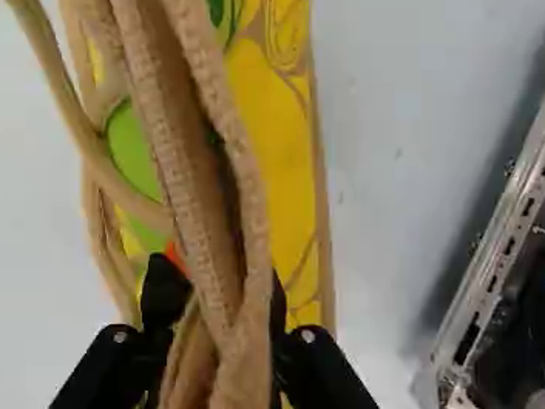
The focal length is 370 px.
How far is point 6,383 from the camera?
52.6 centimetres

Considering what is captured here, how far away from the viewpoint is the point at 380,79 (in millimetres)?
495

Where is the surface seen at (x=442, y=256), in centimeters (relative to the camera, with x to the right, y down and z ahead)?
(23.5, 7.2, 57.2)

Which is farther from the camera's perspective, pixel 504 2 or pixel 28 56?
pixel 504 2

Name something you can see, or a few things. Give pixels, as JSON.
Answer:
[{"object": "bag", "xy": [283, 107]}]

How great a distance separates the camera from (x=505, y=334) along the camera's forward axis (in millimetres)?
491

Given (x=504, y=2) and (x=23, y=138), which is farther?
(x=504, y=2)

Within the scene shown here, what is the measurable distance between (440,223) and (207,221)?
0.53 meters

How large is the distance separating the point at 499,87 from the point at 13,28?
2.052 feet

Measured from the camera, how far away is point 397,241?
556 millimetres

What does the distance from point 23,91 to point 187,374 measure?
1.579ft

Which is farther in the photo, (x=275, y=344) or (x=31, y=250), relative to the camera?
(x=31, y=250)

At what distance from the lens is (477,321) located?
0.51 meters

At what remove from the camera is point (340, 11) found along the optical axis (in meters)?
0.47

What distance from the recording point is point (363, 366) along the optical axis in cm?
60.2

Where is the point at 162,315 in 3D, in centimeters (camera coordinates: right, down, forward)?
(-3.7, 3.7, 12.2)

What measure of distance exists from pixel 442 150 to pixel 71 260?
53.1 centimetres

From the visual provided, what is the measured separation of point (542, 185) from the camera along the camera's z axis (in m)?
0.47
